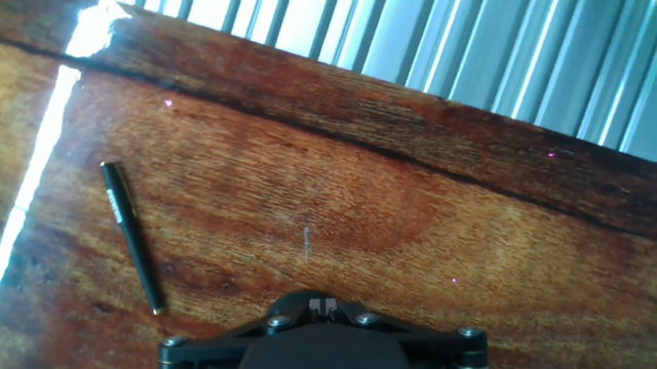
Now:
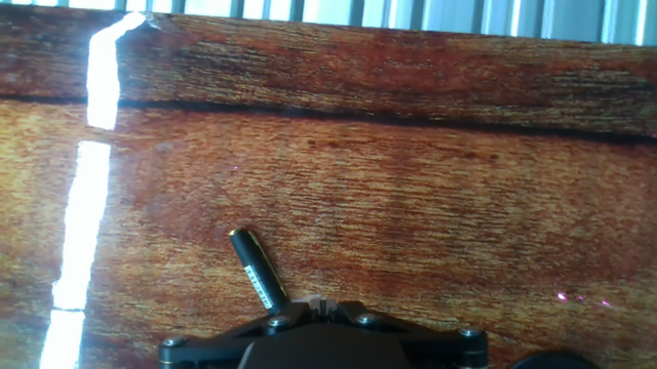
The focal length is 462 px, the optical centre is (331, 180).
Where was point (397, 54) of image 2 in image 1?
[251, 60]
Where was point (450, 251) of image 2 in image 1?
[260, 209]
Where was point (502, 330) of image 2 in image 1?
[284, 270]
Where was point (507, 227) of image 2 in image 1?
[303, 200]
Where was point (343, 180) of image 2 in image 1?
[194, 143]
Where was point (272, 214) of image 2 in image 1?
[137, 157]
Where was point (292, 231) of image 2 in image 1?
[149, 172]
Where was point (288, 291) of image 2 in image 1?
[139, 214]
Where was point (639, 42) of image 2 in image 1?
[425, 90]
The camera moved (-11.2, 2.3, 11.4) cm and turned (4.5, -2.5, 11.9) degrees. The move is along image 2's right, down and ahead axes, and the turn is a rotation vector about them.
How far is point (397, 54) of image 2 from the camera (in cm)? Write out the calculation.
Match in image 1: (251, 60)
Lens distortion: small
With the camera's turn undone = (251, 60) rotated by (-4.5, 2.5, -11.9) degrees = (254, 115)
Parallax in x = 254 - 397 = -143 px
Pixels from centre = 254 - 331 = -77 px
Depth = (focal length * move right - pixels from centre * move ahead) / parallax = (462 * (-11.2) - (-77) * 11.4) / (-143) = (-5174.4 - (-877.8)) / (-143) = -4296.6 / (-143) = 30.0 cm
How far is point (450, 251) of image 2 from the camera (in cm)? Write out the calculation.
Match in image 1: (260, 209)
Lens distortion: small
With the camera's turn undone = (260, 209) rotated by (-4.5, 2.5, -11.9) degrees = (291, 257)
Parallax in x = 291 - 450 = -159 px
Pixels from centre = 291 - 331 = -40 px
Depth = (focal length * move right - pixels from centre * move ahead) / parallax = (462 * (-11.2) - (-40) * 11.4) / (-159) = (-5174.4 - (-456)) / (-159) = -4718.4 / (-159) = 29.7 cm
